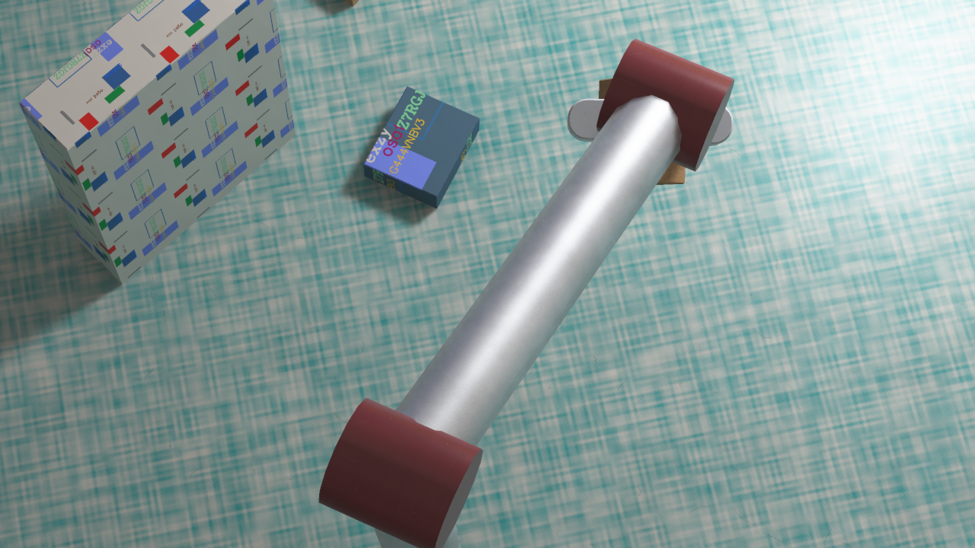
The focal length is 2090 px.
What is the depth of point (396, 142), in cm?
180.2
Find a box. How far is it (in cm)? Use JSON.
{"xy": [421, 147], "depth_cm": 180.1}
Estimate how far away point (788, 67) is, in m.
1.864
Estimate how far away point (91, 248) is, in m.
1.768
